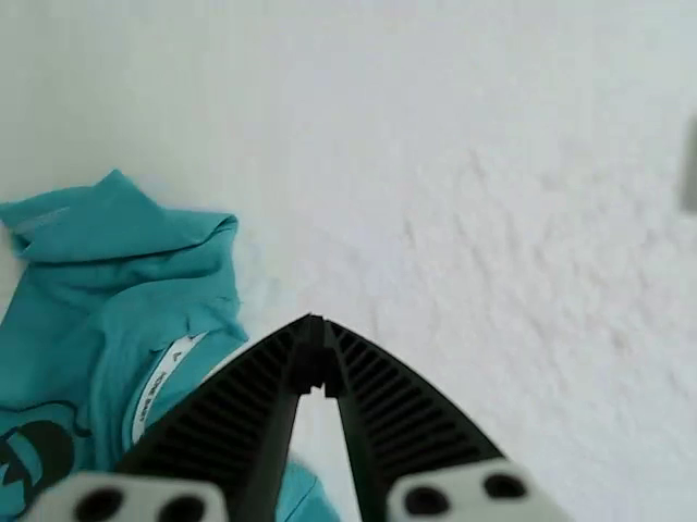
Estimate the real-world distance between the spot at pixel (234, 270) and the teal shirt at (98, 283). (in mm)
66
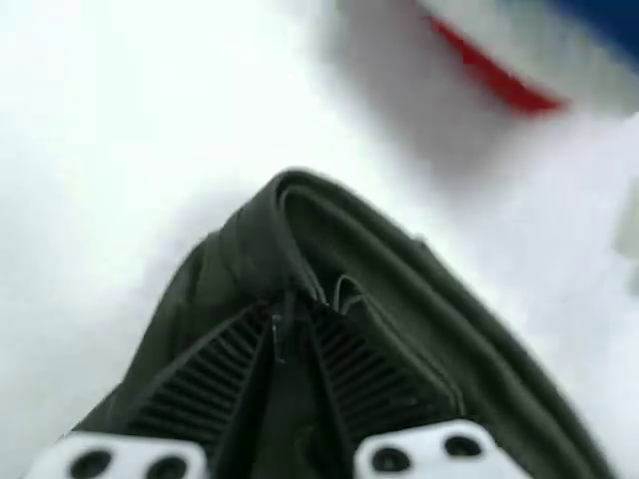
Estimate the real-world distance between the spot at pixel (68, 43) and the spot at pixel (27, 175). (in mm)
48
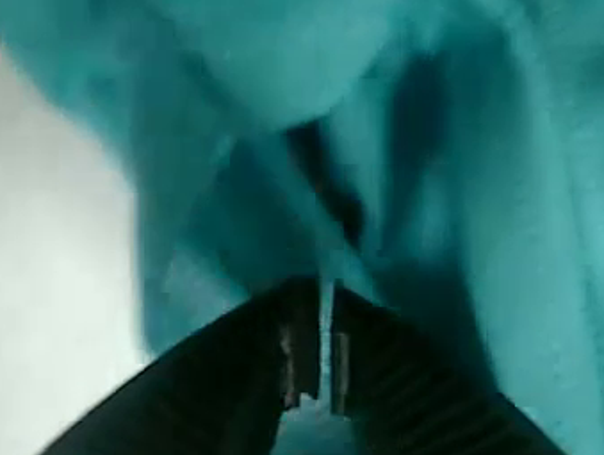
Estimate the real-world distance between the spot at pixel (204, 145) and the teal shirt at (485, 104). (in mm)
48
